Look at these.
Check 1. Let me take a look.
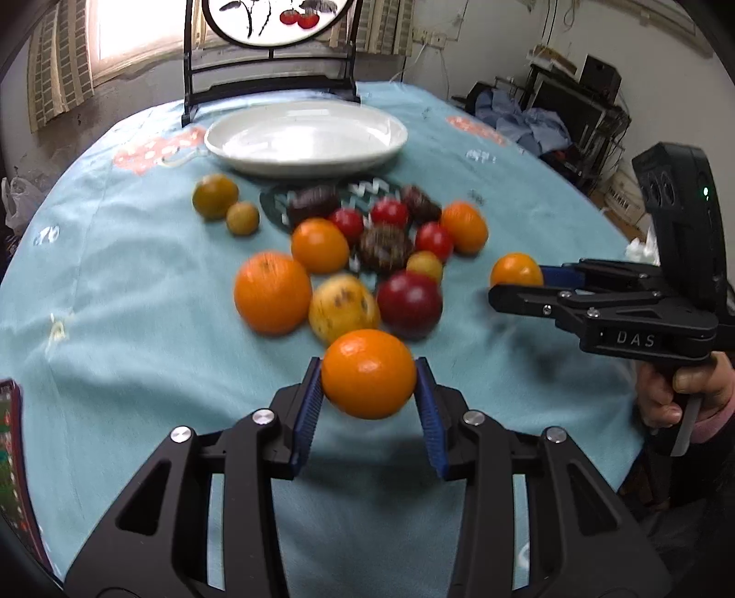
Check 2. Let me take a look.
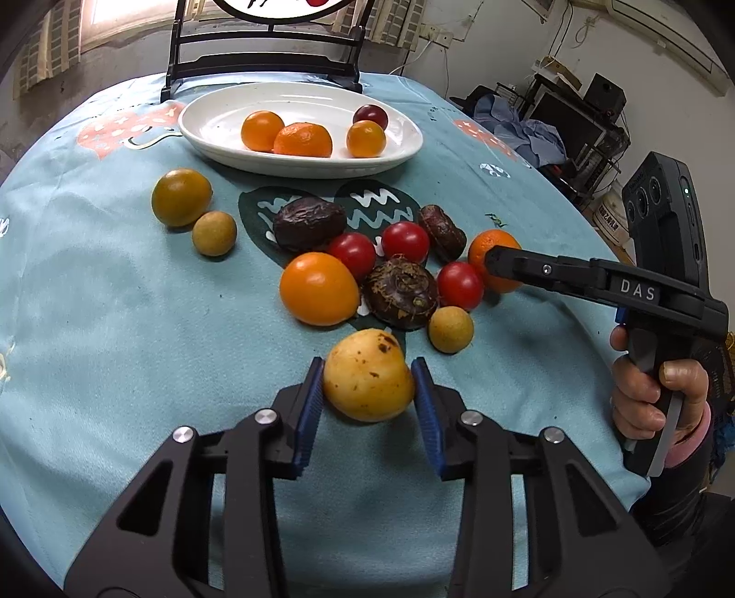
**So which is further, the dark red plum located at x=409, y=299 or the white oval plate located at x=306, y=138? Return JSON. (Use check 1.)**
{"value": "white oval plate"}

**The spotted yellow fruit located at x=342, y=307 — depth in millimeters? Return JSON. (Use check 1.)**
{"value_mm": 140}

